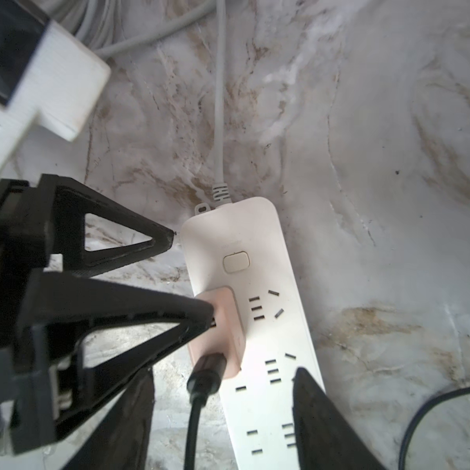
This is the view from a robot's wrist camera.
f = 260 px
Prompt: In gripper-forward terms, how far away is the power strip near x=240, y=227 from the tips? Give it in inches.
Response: 4.1 in.

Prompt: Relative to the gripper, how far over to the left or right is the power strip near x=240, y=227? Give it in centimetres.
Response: Right: 1.0 cm.

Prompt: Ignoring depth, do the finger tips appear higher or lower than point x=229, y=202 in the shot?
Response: Lower.

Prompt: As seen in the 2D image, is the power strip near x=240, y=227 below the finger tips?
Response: No.

